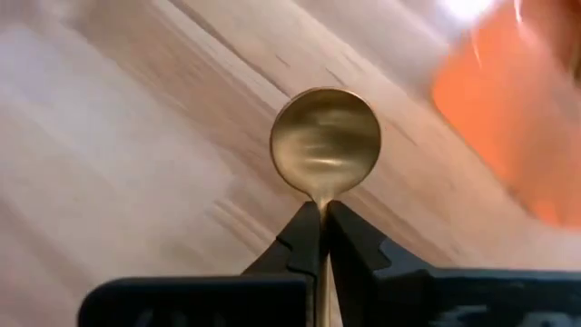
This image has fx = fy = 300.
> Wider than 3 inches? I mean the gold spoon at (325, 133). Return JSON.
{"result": false}
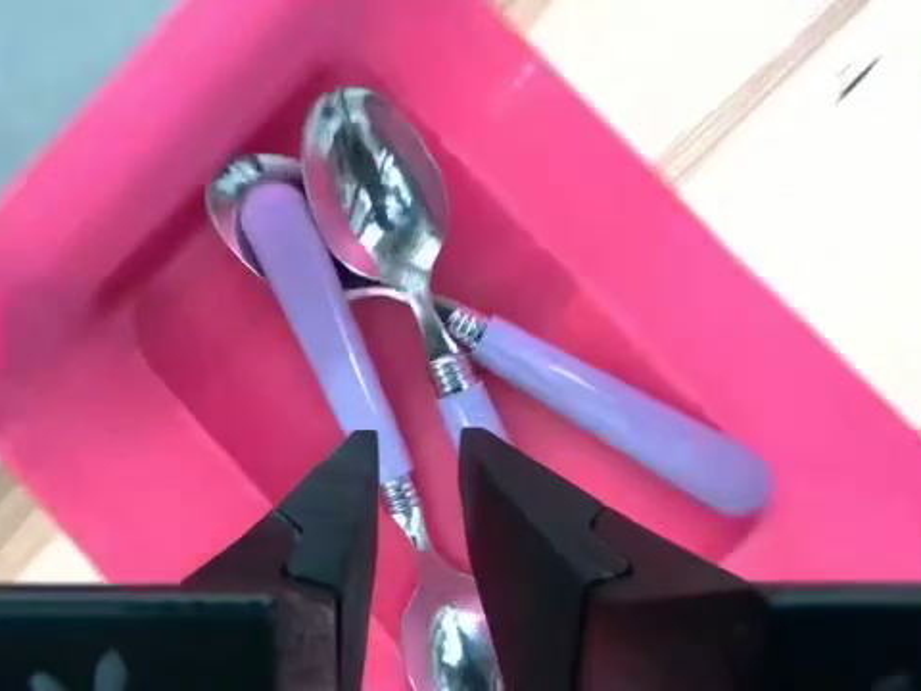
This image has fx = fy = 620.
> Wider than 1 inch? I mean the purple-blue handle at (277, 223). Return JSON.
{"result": false}
